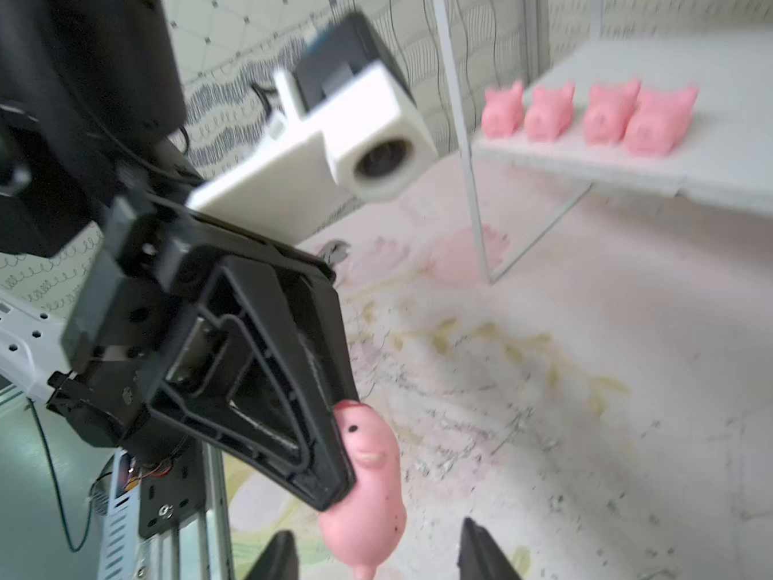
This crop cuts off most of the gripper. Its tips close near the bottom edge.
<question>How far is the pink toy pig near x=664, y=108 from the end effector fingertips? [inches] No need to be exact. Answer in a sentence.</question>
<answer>The fingertips are 12in from the pink toy pig near x=664, y=108.</answer>
